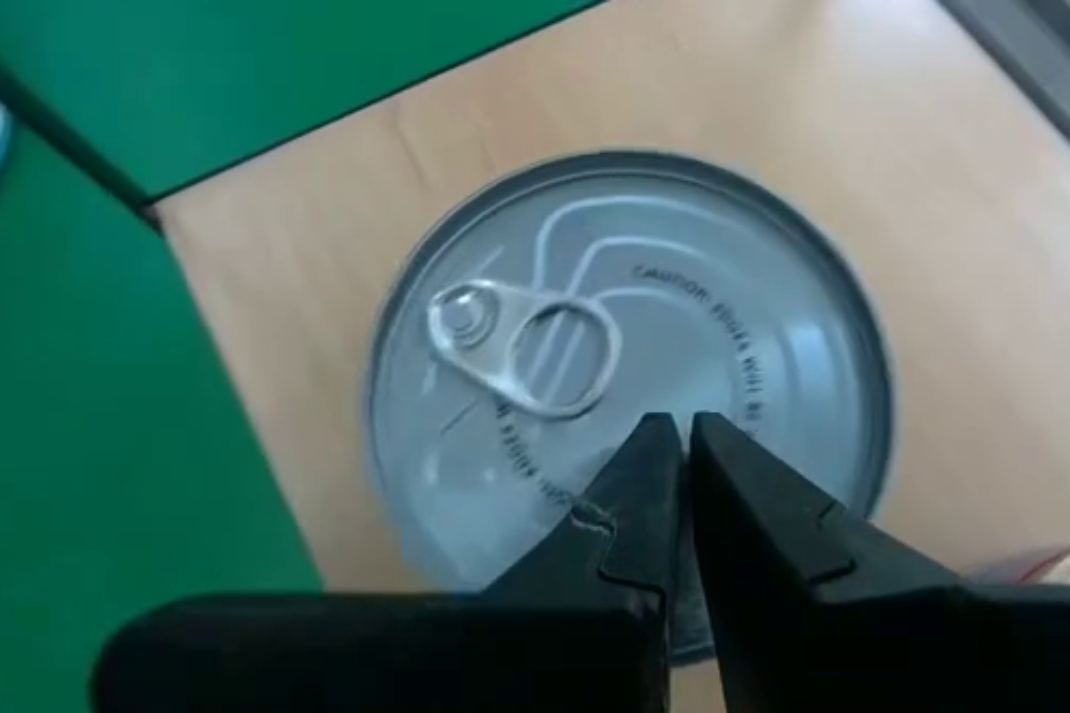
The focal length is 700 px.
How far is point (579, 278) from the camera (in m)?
0.120
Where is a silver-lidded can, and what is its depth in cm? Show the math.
Position in the image: (632, 387)
Endpoints: (368, 402), (869, 309)
Span in pixels = √((869 − 368)² + (402 − 309)²) = 510 px
Physical span ≈ 8.6 cm
Depth = focal length × physical span / span in pixels = 700 × 8.6 / 510 = 11.8 cm
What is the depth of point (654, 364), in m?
0.118
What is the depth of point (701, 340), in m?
0.119
